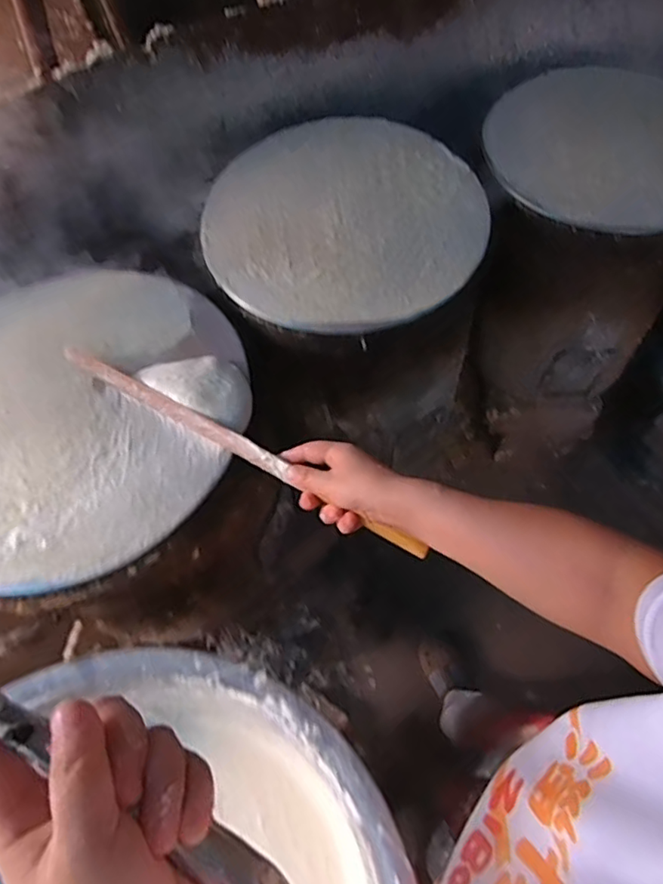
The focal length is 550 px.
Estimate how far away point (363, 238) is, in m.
0.719
